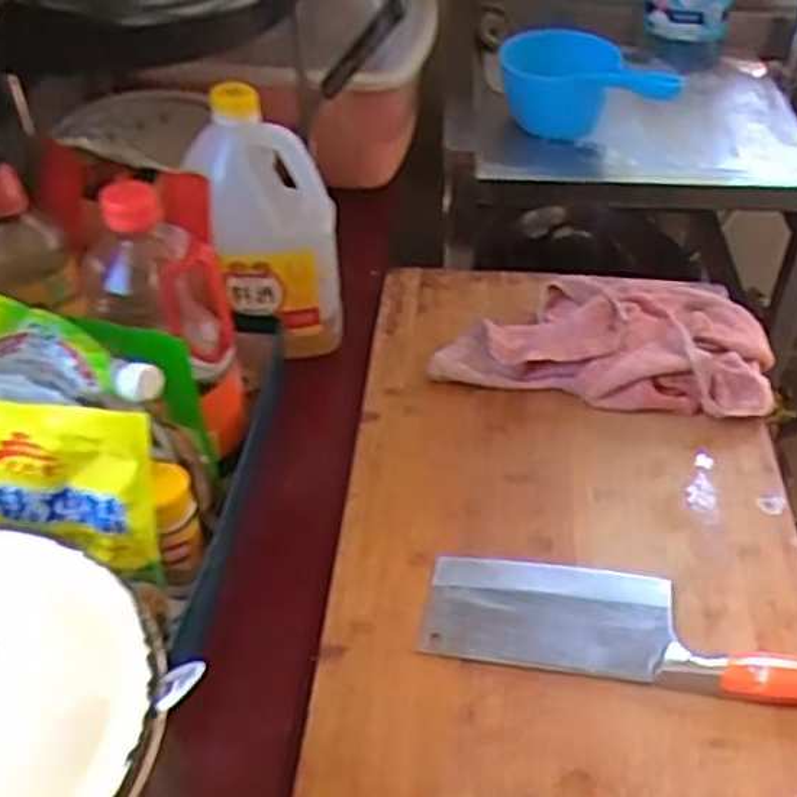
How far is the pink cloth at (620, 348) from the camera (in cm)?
84.9
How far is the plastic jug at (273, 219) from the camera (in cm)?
77.2
